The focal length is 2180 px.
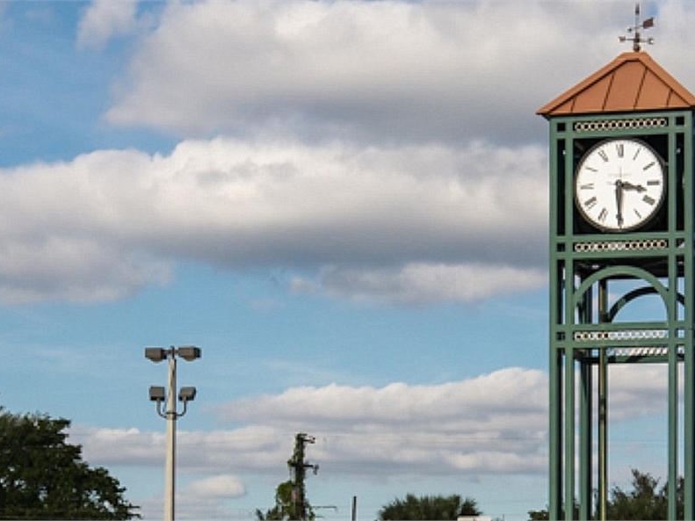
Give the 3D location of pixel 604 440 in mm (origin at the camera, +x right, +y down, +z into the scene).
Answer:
(4645, 3261, 39388)

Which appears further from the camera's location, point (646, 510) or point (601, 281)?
point (646, 510)

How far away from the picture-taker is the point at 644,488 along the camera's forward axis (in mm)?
78885

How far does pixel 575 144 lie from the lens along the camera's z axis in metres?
39.1

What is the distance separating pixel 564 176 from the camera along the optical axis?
1536 inches

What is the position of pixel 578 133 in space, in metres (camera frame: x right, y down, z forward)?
(4.14, -2.28, 38.96)

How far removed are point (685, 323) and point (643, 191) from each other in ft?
8.05

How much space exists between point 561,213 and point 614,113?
6.61ft

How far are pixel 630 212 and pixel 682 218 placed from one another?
0.91m

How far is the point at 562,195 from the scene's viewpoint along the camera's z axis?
128 feet

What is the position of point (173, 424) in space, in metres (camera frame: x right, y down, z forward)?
(-3.59, 3.39, 44.95)

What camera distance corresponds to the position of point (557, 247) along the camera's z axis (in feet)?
128

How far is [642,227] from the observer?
38507 millimetres

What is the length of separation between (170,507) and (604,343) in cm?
1022

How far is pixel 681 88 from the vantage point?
38530 mm

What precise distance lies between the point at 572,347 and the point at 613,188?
2918 mm

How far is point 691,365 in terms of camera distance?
37717 millimetres

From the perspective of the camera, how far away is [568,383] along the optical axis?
3868 cm

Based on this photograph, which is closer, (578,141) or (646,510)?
(578,141)

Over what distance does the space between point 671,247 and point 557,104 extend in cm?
338

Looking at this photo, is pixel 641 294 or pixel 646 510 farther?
pixel 646 510
